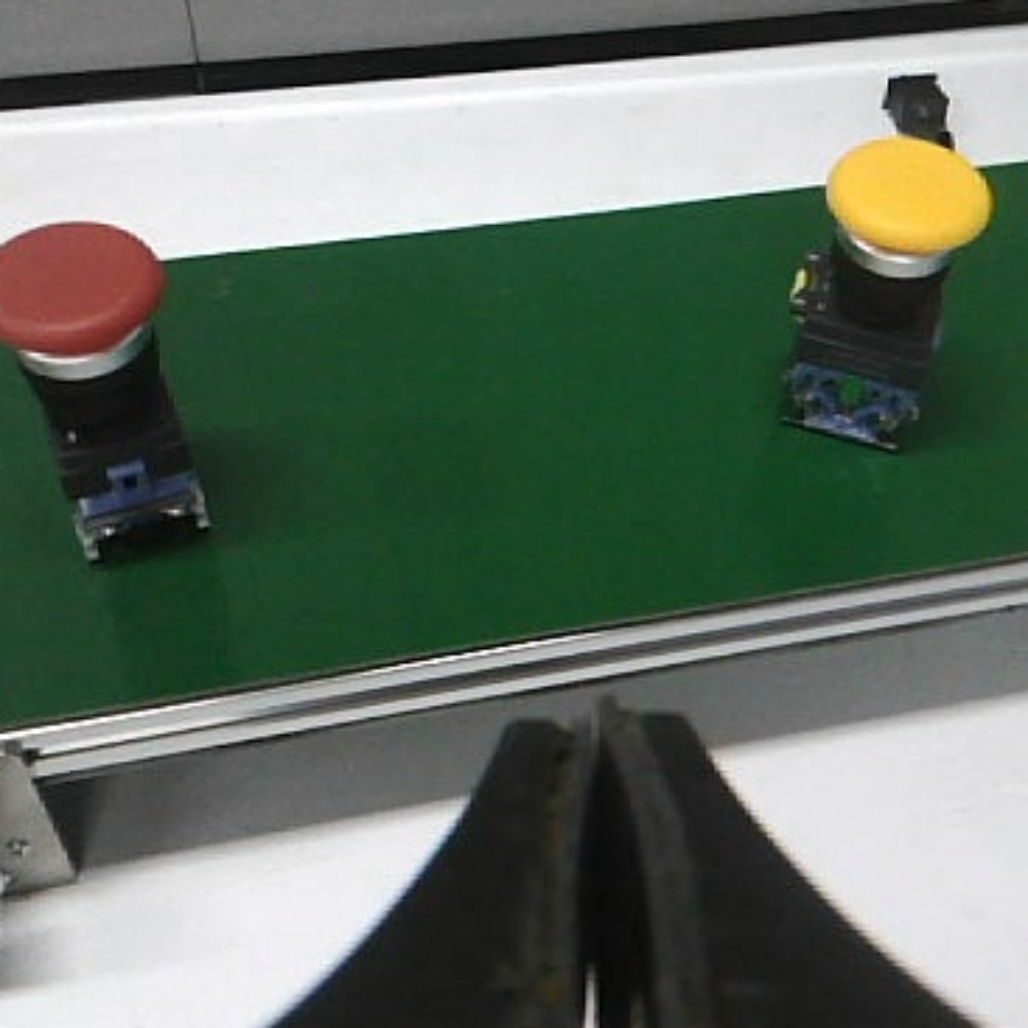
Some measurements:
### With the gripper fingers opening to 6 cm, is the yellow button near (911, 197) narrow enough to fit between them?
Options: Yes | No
Yes

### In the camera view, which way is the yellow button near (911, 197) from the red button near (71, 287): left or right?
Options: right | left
right

